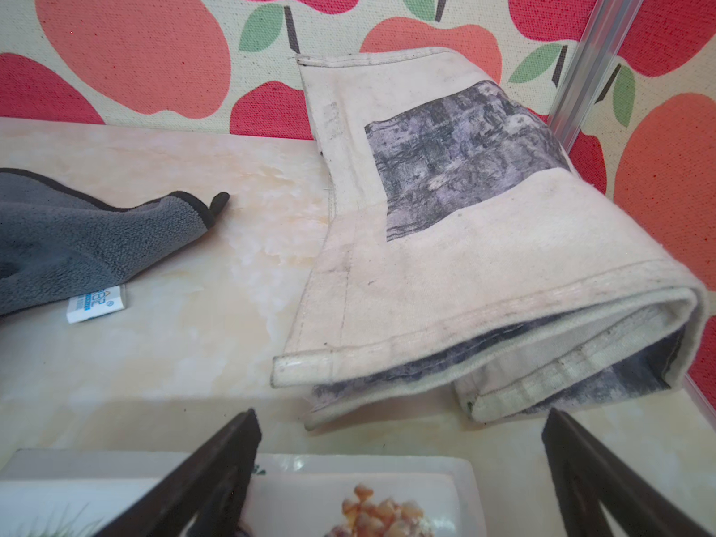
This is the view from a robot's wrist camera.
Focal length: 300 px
### How far must I push the gripper forward so the fingertips line up with the grey fleece cloth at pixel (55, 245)? Give it in centimetres.
11.5

### Relative to my fingertips, how far to the side is the grey fleece cloth? Give it in centimetres. Count right as positive.
-22.4

### up/down in my cam frame to face the grey fleece cloth
up

